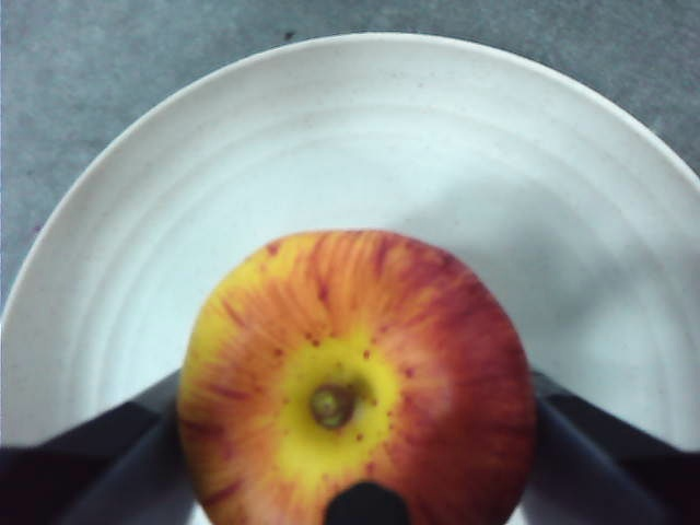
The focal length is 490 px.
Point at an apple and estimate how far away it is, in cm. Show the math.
Pixel: (353, 358)
Endpoints: (182, 377), (528, 377)
Apparent span = 528 - 182 = 346 px
Physical span ≈ 6.3 cm
Depth = focal length * physical span / apparent span = 490 * 6.3 / 346 = 8.9 cm
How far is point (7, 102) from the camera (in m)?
0.182
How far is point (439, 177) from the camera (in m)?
0.145
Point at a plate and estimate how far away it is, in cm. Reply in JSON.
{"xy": [455, 144], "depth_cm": 14.3}
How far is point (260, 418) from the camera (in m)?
0.084
